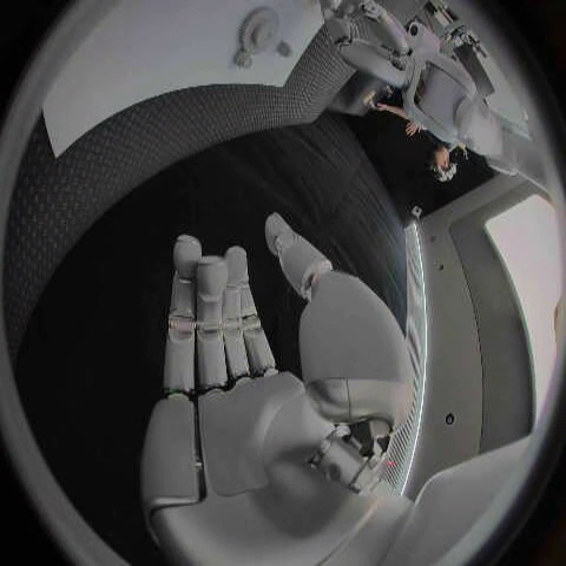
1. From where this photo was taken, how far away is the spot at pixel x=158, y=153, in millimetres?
170 millimetres, roughly.
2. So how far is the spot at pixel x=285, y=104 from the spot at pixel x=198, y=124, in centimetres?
Approximately 27.5 centimetres.
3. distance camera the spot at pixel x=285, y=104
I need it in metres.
About 0.331 metres.
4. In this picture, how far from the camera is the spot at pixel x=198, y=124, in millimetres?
It's about 192 millimetres away.
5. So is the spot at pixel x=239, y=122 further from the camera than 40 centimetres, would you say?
no
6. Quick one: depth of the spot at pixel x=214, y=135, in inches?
The depth is 9.6 inches.
